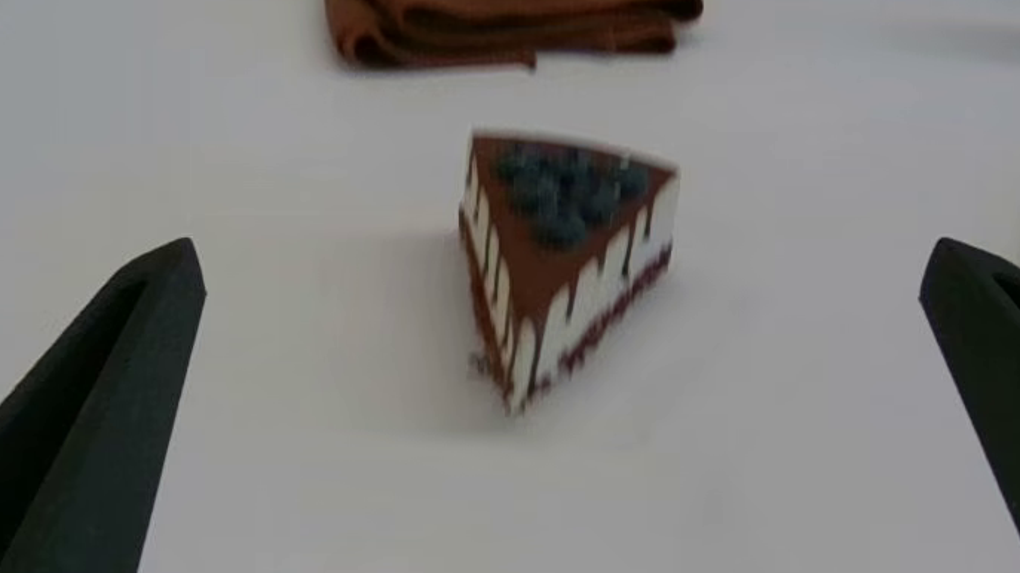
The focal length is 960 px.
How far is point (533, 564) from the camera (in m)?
0.245
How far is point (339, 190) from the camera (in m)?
0.360
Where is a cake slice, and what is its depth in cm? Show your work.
Pixel: (566, 214)
Edge pixels: (548, 388), (573, 145)
Apparent size = √((573 − 548)² + (388 − 145)²) = 244 px
True size ≈ 7.6 cm
Distance = focal length × true size ÷ apparent size = 960 × 7.6 ÷ 244 = 29.9 cm
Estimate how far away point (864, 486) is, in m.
0.273
